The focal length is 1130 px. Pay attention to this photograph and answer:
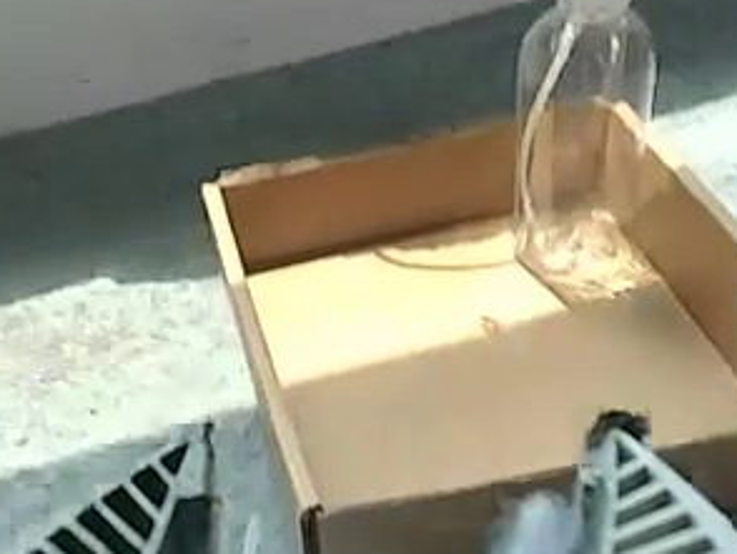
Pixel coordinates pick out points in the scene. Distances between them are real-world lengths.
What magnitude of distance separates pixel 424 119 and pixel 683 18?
13.4cm

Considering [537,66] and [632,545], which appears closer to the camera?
[632,545]

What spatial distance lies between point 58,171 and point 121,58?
6.1 centimetres

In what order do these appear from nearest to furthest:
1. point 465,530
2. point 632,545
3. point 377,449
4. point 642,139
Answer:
point 632,545 < point 465,530 < point 377,449 < point 642,139

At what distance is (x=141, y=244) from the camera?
424 millimetres

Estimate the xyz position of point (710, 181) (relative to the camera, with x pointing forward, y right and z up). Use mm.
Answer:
(434, 125, 35)

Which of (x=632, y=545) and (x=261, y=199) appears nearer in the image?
(x=632, y=545)

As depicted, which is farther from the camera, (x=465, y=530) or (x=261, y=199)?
(x=261, y=199)

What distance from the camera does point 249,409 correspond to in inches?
14.10

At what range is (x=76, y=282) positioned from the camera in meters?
0.410

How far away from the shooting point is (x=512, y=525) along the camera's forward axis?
0.975ft

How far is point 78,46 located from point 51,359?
6.32 inches

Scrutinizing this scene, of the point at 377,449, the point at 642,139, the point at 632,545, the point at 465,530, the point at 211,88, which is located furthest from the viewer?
the point at 211,88

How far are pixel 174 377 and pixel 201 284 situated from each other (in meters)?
0.046

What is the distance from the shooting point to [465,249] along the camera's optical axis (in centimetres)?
40.8

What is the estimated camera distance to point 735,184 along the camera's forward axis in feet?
1.414

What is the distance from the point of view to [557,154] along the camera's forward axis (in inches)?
14.90

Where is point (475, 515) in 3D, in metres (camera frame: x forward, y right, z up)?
(0.292, 0.027, -0.061)

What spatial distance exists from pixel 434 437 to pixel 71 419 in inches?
4.59

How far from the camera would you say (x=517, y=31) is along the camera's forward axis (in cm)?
52.5

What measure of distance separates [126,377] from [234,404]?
0.040 m

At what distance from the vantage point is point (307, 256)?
40.8 centimetres

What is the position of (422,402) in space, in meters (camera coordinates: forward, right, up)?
(0.356, 0.017, -0.039)
